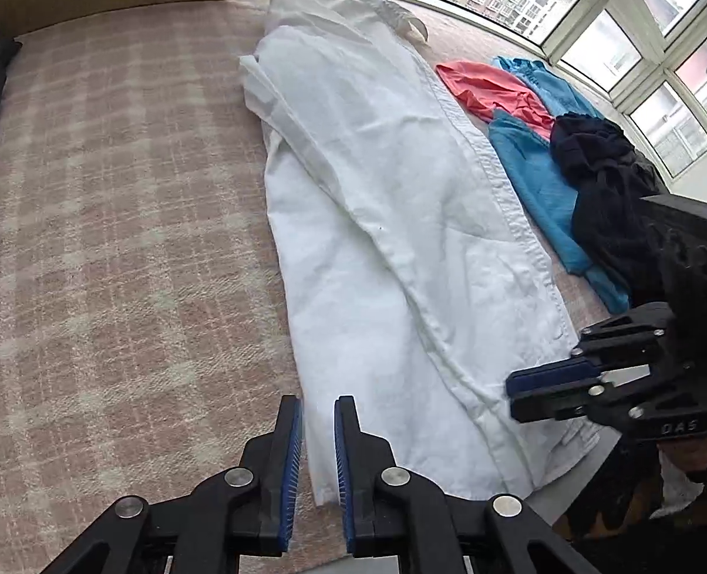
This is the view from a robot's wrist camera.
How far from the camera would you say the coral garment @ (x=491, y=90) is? About 42.9 cm
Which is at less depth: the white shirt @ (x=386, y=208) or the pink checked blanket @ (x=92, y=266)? The pink checked blanket
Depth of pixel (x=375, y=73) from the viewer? About 28.4 cm
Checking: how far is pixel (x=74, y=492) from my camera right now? About 10.8 cm
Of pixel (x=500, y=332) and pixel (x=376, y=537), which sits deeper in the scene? Pixel (x=500, y=332)
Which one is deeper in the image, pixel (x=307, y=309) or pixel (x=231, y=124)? Pixel (x=231, y=124)
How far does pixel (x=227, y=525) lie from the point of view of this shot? About 5.8 cm
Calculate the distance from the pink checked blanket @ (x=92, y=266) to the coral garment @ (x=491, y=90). About 50.6 cm
